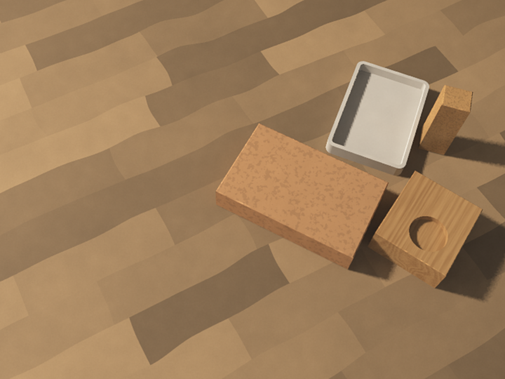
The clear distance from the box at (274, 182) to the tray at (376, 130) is 1.6 centimeters.
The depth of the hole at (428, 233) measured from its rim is 0.5 centimeters.
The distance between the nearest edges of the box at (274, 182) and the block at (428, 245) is 0.6 centimeters.
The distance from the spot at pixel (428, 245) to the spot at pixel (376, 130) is 11.0 centimeters.
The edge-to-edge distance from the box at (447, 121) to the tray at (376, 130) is 0.5 centimeters.
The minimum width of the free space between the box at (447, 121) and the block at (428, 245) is 3.7 centimeters.
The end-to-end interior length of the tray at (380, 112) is 8.5 centimeters.
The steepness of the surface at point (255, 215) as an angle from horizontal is 90 deg.
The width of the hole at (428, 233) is 2.7 centimeters.
